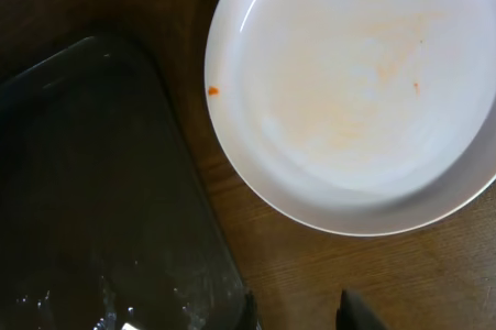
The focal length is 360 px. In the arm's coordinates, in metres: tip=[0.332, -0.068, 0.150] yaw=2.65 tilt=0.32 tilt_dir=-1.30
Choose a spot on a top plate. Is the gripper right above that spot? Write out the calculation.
Top plate: at (373, 99)
Spot straight below the gripper: (344, 183)
Gap right in the picture ≈ 0.016 m
Gap up in the picture ≈ 0.055 m
Picture right, in the arm's axes = (cos(yaw), sin(yaw)) = (cos(2.65), sin(2.65)) = (-0.882, 0.472)
Picture up, in the arm's axes = (-sin(yaw), cos(yaw)) = (-0.472, -0.882)
Move = gap right × picture right + gap up × picture up = 0.016 × (-0.882, 0.472) + 0.055 × (-0.472, -0.882) = (-0.040, -0.041) m
Target = tip + move = (0.332, -0.068) + (-0.040, -0.041) = (0.292, -0.109) m
Distance to move = √((-0.040)² + (-0.041)²) = 0.057 m
Lined up (within 0.02 m)? 0.057 ≥ 0.02, so no
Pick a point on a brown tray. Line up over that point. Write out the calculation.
Brown tray: at (55, 198)
Spot straight below the gripper: (344, 183)
Gap right in the picture ≈ -0.248 m
Gap up in the picture ≈ -0.031 m
Picture right, in the arm's axes = (cos(yaw), sin(yaw)) = (cos(2.65), sin(2.65)) = (-0.882, 0.472)
Picture up, in the arm's axes = (-sin(yaw), cos(yaw)) = (-0.472, -0.882)
Move = gap right × picture right + gap up × picture up = -0.248 × (-0.882, 0.472) + (-0.031) × (-0.472, -0.882) = (0.233, -0.090) m
Target = tip + move = (0.332, -0.068) + (0.233, -0.090) = (0.565, -0.158) m
Distance to move = √(0.233² + (-0.090)²) = 0.250 m
Already lined up (within 0.02 m)? 0.250 ≥ 0.02, so no
